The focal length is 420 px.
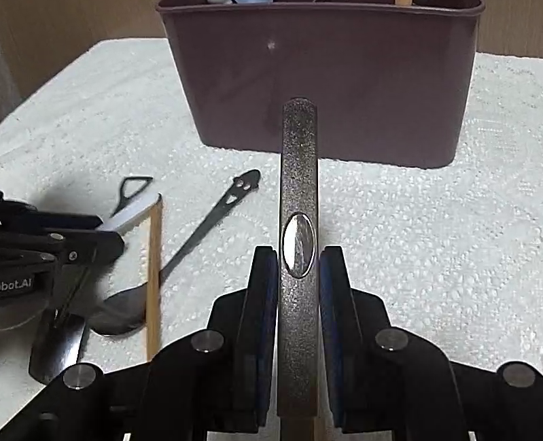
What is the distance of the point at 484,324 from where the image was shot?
0.567ft

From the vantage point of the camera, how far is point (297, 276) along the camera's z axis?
0.416 ft

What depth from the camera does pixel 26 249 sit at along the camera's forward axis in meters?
0.16

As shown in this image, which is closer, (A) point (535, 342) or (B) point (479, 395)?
(B) point (479, 395)

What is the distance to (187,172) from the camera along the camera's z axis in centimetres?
27.3

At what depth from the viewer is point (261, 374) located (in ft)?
0.27

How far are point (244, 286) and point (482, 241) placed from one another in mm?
127

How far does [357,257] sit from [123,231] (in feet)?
0.46

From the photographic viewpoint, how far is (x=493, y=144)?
9.78 inches

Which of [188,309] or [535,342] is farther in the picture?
[188,309]

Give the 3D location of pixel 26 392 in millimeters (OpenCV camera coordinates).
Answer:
(-126, 94, 177)

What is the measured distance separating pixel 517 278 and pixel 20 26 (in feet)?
2.23

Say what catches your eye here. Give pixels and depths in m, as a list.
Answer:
- maroon caddy [327,92]: 0.225 m
- speckled spoon [298,208]: 0.132 m

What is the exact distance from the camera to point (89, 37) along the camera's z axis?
0.47 metres

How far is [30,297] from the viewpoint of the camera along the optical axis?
5.99 inches

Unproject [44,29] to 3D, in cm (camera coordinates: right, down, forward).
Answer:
(-33.5, -26.0, 49.4)

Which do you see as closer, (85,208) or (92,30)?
(85,208)

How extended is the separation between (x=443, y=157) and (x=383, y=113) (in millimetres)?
49
